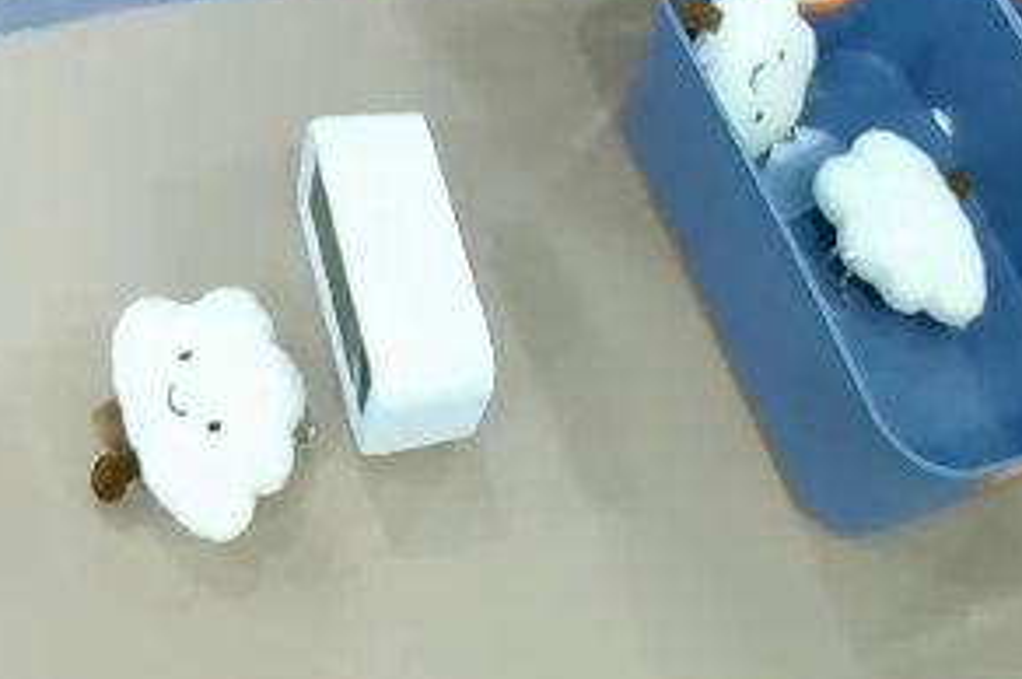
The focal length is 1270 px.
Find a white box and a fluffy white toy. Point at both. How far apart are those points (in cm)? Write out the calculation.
White box: pixel (411, 337), depth ≈ 46.5 cm
Fluffy white toy: pixel (908, 243), depth ≈ 58.8 cm
Offset across the image ≈ 22.0 cm
Depth offset = 58.8 - 46.5 = 12.3 cm
Total distance = sqrt(offset across the image^2 + depth offset^2) = sqrt(22.0^2 + 12.3^2) = 25.2 cm
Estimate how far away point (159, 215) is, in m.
0.529
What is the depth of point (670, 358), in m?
0.582
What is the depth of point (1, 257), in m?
0.497
